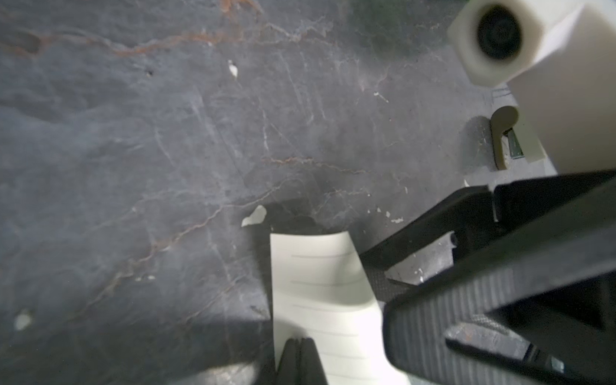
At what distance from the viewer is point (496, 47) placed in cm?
10.3

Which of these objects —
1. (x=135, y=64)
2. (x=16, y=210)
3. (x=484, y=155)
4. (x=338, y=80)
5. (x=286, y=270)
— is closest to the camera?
(x=16, y=210)

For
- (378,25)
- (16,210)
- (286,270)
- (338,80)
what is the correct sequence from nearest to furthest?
(16,210)
(286,270)
(338,80)
(378,25)

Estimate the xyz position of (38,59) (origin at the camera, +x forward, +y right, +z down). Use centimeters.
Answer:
(6.1, -6.9, -3.2)

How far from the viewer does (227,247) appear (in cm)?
8.6

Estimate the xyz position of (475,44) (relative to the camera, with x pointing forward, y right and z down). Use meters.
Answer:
(0.109, 0.069, -0.057)

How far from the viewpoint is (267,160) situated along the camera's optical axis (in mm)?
102

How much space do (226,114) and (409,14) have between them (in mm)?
188

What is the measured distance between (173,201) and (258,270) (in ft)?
0.12

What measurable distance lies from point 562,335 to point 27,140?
0.18m

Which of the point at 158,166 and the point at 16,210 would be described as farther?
the point at 158,166

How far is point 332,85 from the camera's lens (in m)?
0.14

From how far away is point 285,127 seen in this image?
0.362ft

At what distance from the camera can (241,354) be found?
0.08m

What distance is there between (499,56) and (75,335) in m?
0.16

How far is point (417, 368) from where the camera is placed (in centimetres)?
6.6

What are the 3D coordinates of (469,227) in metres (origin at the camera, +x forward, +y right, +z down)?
(0.124, 0.078, 0.016)

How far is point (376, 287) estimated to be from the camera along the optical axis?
0.12 metres

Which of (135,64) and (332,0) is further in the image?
(332,0)

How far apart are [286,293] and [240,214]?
0.116ft

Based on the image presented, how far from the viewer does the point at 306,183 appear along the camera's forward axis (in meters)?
0.11

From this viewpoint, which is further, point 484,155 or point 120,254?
point 484,155

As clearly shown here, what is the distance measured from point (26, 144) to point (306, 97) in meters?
0.10
